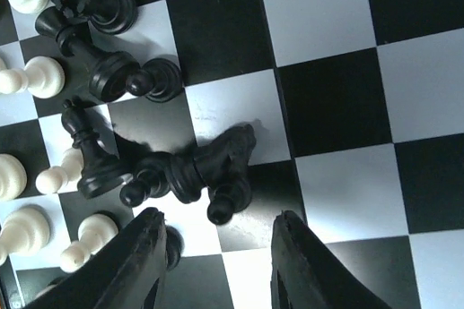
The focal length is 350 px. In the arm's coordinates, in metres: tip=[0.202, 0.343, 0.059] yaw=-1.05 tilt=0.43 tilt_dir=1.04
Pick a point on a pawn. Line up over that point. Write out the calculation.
Pawn: at (97, 230)
Spot straight below the gripper: (231, 208)
Gap right in the picture ≈ -0.053 m
Gap up in the picture ≈ -0.019 m
Picture right, in the arm's axes = (cos(yaw), sin(yaw)) = (cos(-1.05), sin(-1.05)) = (0.498, -0.867)
Picture up, in the arm's axes = (-sin(yaw), cos(yaw)) = (0.867, 0.498)
Move = gap right × picture right + gap up × picture up = -0.053 × (0.498, -0.867) + (-0.019) × (0.867, 0.498) = (-0.043, 0.036) m
Target = tip + move = (0.202, 0.343) + (-0.043, 0.036) = (0.159, 0.379) m
Length of the move = √((-0.043)² + 0.036²) = 0.056 m
Lined up to begin with (within 0.02 m)? 0.056 ≥ 0.02, so no
